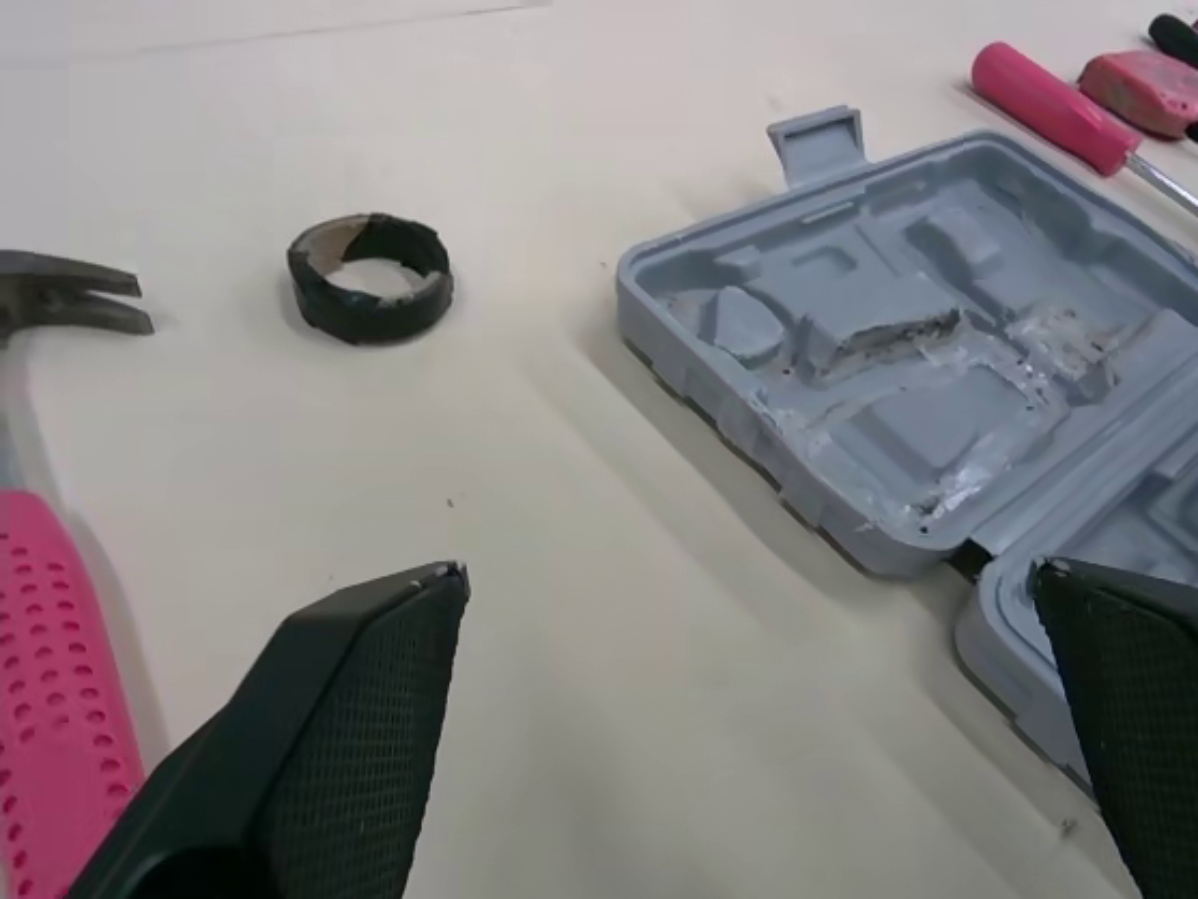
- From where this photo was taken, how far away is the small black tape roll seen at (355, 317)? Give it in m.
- About 0.214m.
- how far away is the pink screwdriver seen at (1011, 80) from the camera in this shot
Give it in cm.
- Around 39.2cm.
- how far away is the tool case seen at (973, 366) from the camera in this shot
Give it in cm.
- About 25.6cm from the camera.
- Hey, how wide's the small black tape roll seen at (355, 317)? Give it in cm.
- Around 4.1cm, I'd say.
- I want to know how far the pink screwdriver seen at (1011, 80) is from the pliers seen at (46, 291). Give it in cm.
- The distance is about 39.1cm.
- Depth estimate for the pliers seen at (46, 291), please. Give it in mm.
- Looks like 198mm.
